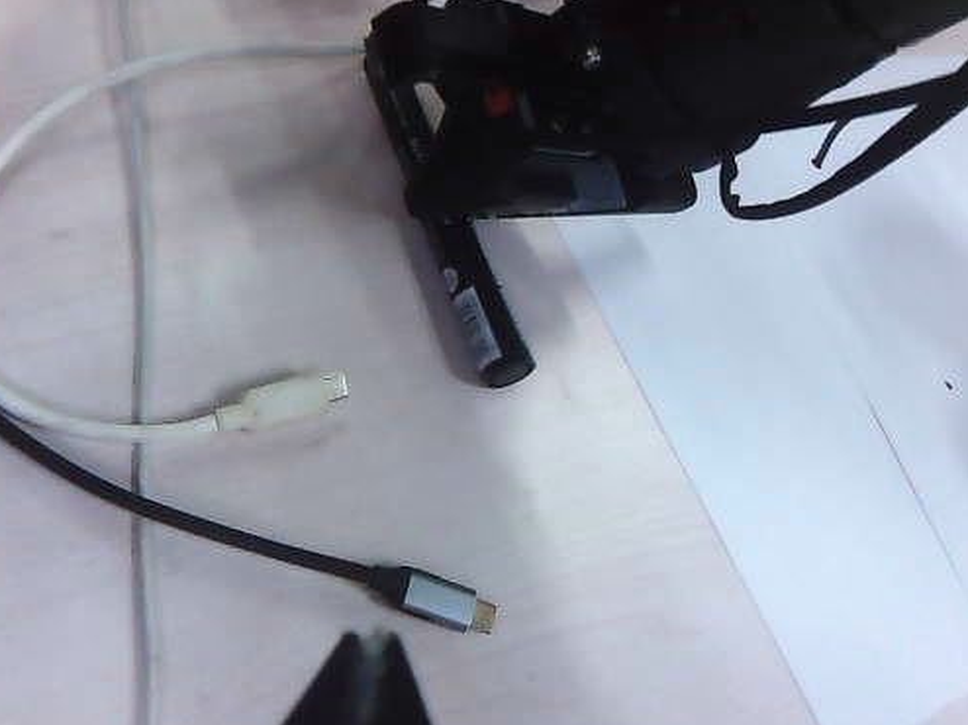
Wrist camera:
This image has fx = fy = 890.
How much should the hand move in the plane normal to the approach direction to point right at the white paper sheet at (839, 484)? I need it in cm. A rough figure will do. 14 centimeters to the right, 12 centimeters down
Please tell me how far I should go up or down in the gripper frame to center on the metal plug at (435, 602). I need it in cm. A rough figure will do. 11 centimeters down
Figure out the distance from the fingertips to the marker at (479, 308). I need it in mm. approx. 194 millimeters
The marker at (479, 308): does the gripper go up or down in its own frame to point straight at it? down
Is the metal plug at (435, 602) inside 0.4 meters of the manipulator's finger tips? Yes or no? yes
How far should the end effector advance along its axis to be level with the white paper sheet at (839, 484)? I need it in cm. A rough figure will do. approx. 18 centimeters
